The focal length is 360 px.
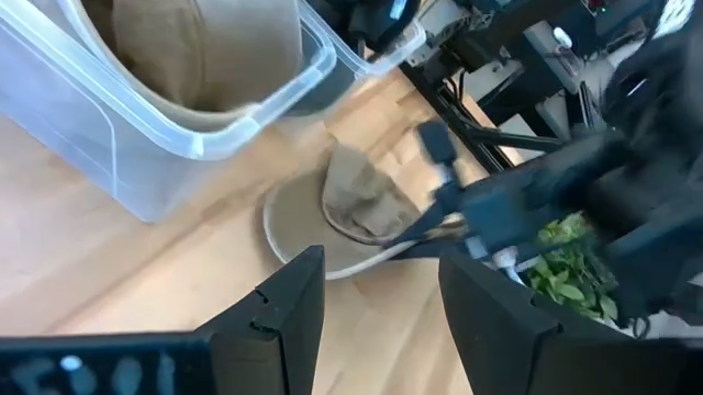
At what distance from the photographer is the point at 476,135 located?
658 mm

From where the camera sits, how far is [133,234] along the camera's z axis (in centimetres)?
28.2

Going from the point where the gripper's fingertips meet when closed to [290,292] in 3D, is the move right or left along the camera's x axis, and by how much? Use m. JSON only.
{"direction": "left", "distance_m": 0.023}

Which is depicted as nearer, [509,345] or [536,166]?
[509,345]

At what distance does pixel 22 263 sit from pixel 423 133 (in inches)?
11.89

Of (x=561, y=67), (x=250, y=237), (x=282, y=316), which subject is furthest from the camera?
(x=561, y=67)

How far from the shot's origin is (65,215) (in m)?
0.26

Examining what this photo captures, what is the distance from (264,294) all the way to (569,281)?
68.2cm

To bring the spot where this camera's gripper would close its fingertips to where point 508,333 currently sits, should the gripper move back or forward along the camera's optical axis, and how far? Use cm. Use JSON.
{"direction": "back", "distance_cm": 3.9}

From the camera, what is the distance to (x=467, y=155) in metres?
0.64

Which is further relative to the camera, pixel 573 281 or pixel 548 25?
pixel 548 25

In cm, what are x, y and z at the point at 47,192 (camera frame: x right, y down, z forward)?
(-22.9, -0.7, 26.2)

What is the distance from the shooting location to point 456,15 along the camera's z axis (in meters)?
0.57

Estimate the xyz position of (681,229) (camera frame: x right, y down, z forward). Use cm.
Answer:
(18.7, 1.6, 20.2)

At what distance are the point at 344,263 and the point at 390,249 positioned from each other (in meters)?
0.07

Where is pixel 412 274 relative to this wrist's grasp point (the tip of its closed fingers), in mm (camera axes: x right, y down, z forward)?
(60, 69, 320)

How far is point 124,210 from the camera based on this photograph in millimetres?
286

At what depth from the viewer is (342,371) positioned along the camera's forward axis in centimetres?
32.6

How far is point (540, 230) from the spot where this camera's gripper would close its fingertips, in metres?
0.19

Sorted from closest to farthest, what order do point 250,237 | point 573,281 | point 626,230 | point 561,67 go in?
point 626,230 < point 250,237 < point 573,281 < point 561,67

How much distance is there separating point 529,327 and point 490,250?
8.24 inches

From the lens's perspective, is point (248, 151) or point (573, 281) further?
point (573, 281)

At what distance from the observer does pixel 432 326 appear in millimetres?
409

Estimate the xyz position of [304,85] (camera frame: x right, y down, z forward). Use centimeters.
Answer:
(-3.1, -7.1, 21.8)

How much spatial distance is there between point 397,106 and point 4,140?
18.49 inches

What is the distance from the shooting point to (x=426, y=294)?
0.43m

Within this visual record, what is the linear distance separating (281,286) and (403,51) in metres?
0.32
